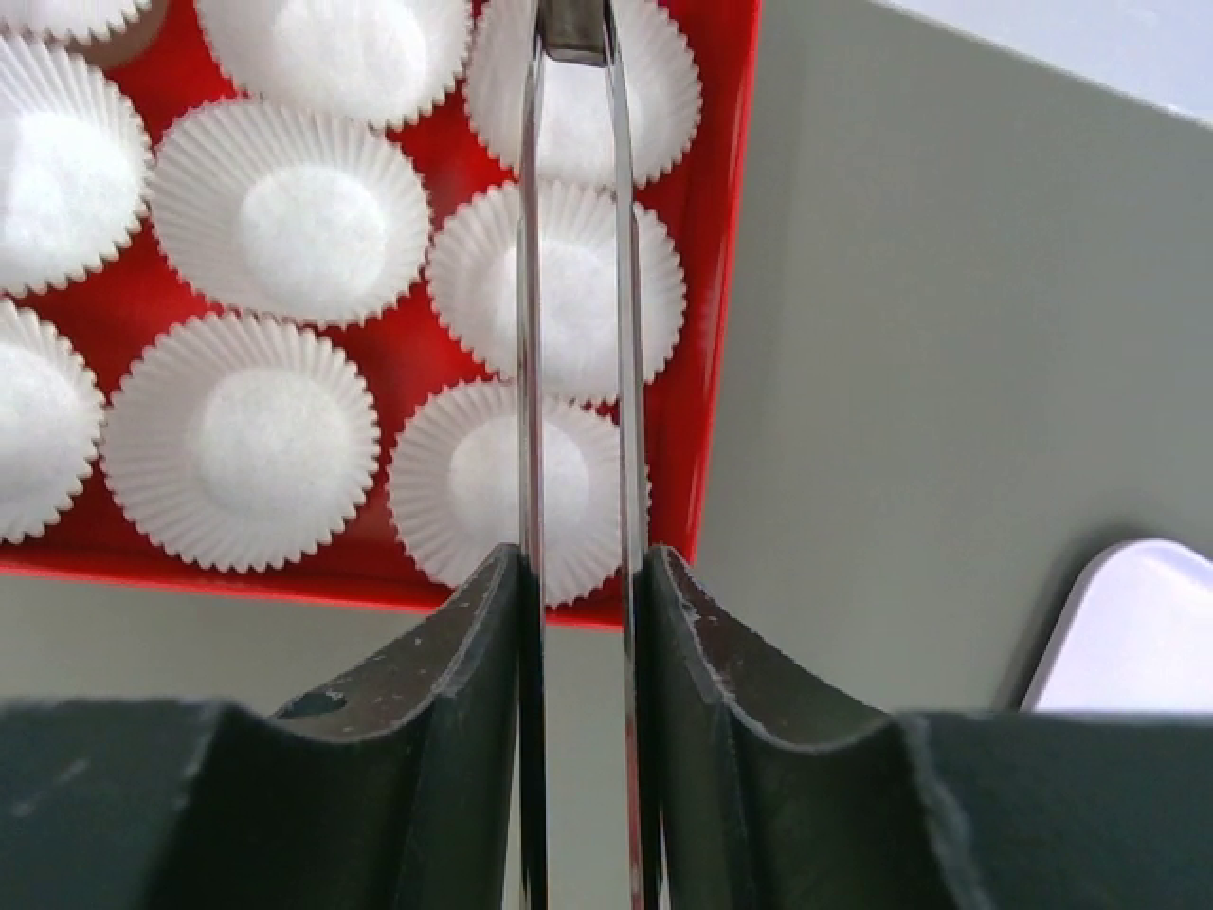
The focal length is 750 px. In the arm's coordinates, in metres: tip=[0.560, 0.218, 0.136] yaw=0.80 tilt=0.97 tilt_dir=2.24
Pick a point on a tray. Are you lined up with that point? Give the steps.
Tray: at (110, 313)
Spot straight below the gripper: (536, 546)
Offset right in the image: about -0.132 m
Offset up in the image: about 0.071 m
Image right, in the arm's axes = (cos(yaw), sin(yaw)) = (cos(0.80), sin(0.80)) = (0.697, 0.717)
Image up, in the arm's axes = (-sin(yaw), cos(yaw)) = (-0.717, 0.697)
Move = offset right * image right + offset up * image up = -0.132 * (0.697, 0.717) + 0.071 * (-0.717, 0.697) = (-0.143, -0.045) m
Target = tip + move = (0.560, 0.218) + (-0.143, -0.045) = (0.417, 0.173) m
Length of the move = sqrt((-0.143)^2 + (-0.045)^2) = 0.150 m
Lined up (within 0.02 m)? 0.150 >= 0.02, so no
